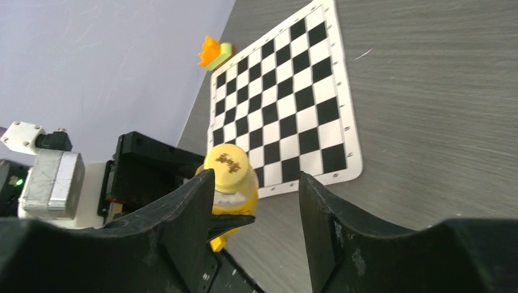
- If the gripper's fingertips are the origin and the axes are the camera's (x right, y down, z forward), what are the yellow bottle's coordinates in centimeters?
= [-1.2, 0.2, 1.8]
